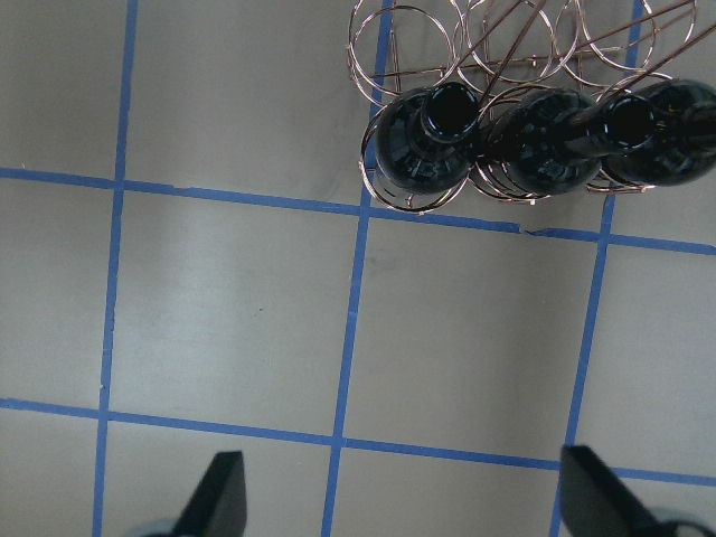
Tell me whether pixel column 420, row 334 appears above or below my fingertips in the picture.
In the picture, pixel column 420, row 334 is above the fingertips.
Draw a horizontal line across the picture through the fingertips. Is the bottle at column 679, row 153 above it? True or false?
True.
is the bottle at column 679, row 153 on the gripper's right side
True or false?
true
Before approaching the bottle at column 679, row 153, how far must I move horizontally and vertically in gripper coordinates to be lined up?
You'd move 189 mm right and 115 mm up.
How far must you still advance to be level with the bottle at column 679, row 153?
176 mm or so.
